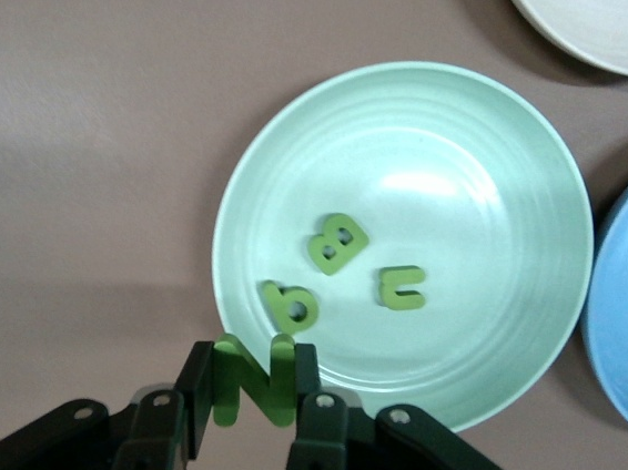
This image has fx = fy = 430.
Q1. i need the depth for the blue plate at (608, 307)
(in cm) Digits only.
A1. 24.7

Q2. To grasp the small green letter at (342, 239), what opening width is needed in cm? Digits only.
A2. 2.9

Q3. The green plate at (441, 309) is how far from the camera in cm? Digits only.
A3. 24.5

